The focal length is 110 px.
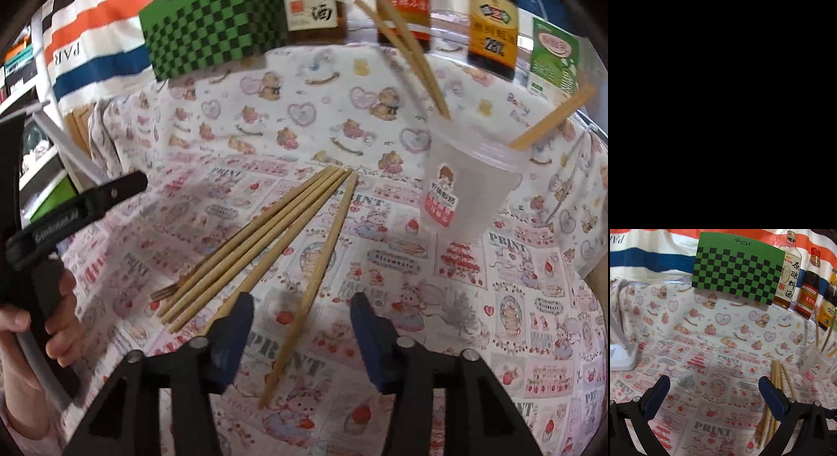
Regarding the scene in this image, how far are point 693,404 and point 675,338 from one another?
0.191 m

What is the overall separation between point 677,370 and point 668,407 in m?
0.080

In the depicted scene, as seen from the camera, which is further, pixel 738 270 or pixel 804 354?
pixel 804 354

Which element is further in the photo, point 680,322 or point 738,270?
point 680,322

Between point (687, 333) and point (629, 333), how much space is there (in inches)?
8.58

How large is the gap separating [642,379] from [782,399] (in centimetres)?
21.4

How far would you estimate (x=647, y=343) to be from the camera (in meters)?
0.250

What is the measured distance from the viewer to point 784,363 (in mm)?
292

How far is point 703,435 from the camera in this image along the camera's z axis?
0.102 m

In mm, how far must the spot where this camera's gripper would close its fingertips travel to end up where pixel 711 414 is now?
70

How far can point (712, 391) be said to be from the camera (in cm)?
17.0

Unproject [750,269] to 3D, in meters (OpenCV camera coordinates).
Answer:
(0.055, -0.139, 0.166)

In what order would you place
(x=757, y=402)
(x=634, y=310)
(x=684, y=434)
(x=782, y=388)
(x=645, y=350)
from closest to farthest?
1. (x=684, y=434)
2. (x=757, y=402)
3. (x=782, y=388)
4. (x=645, y=350)
5. (x=634, y=310)

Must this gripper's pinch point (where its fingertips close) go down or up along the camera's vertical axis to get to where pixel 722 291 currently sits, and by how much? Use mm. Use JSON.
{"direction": "up", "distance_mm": 142}

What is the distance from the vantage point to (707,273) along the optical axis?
0.584 ft

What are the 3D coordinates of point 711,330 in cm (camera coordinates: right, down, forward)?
(-3.1, -3.0, 27.0)

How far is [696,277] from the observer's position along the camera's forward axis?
0.602 ft

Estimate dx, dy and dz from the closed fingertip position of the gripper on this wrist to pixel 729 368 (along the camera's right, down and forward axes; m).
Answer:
(0.026, 0.017, 0.100)

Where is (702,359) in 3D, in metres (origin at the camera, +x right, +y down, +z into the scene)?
(-0.046, 0.038, 0.232)

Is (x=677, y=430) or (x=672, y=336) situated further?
(x=672, y=336)

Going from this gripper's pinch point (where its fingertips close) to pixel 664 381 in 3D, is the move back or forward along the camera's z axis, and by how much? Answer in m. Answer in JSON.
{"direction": "back", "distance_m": 0.041}

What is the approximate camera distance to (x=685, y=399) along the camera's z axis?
0.144 metres

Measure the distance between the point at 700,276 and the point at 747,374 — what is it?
229mm

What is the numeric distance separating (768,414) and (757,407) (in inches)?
1.00

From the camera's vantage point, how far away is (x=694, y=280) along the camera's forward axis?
0.613ft

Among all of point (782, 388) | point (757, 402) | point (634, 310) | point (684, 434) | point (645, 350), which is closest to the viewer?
point (684, 434)

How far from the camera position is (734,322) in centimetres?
25.3
